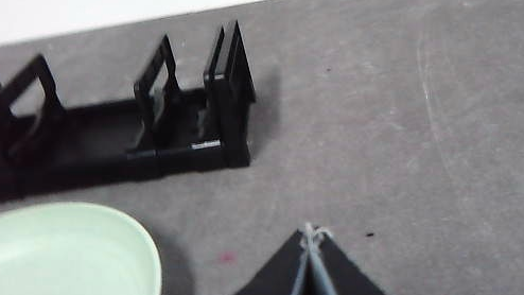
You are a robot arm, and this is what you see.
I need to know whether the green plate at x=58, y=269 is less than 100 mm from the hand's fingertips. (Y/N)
N.
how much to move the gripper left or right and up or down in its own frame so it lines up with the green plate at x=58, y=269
Left: 162 mm; down: 111 mm.
